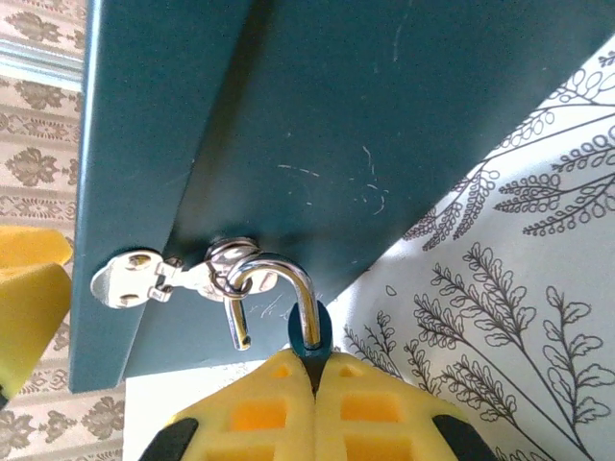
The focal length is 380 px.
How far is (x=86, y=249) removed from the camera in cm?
6.6

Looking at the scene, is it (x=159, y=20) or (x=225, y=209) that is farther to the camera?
(x=225, y=209)

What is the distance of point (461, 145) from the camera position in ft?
0.25

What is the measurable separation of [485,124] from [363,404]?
0.06 m

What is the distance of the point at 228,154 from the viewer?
2.35 inches

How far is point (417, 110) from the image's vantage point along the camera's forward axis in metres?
0.06

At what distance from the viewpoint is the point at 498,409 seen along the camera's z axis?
0.245 feet

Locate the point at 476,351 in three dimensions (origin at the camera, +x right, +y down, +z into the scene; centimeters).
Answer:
(3.5, 2.6, 8.0)

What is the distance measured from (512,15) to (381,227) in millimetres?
51

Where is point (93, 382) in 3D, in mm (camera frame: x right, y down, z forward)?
(-71, 50, 121)

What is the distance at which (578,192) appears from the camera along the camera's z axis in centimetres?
6.5

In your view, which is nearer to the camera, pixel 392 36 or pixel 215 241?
pixel 392 36

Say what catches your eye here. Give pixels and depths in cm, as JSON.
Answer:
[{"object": "padlock", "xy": [312, 338], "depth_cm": 8.8}, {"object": "hasp", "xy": [144, 280], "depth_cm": 7.6}, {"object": "box", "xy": [317, 115], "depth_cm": 5.8}]

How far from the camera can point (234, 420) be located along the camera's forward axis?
2.70 inches

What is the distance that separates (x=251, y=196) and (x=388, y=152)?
0.03 meters

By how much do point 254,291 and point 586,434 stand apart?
0.232 ft

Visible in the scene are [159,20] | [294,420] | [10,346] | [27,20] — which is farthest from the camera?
[27,20]

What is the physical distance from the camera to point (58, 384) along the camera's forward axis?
608mm
